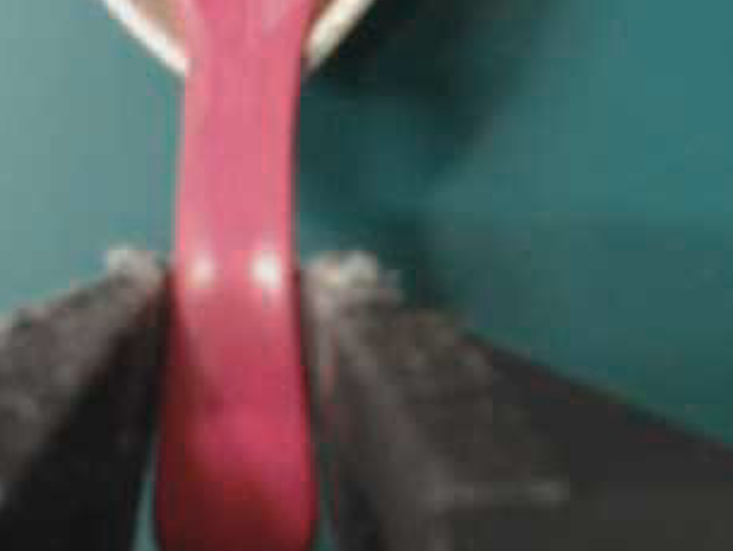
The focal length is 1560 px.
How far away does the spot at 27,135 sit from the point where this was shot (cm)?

The z-distance from the camera to the spot at 27,135 is 23.1 centimeters.

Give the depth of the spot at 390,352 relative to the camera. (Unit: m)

The depth of the spot at 390,352 is 0.121 meters.

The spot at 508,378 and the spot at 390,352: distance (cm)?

Measured point to point, the spot at 508,378 and the spot at 390,352 are 1.1 centimeters apart.

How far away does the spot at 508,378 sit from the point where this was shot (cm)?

The spot at 508,378 has a depth from the camera of 11.4 centimeters.

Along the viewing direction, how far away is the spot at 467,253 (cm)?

In camera coordinates, the spot at 467,253 has a depth of 21.8 centimeters.

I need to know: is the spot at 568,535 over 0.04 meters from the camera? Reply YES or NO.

YES

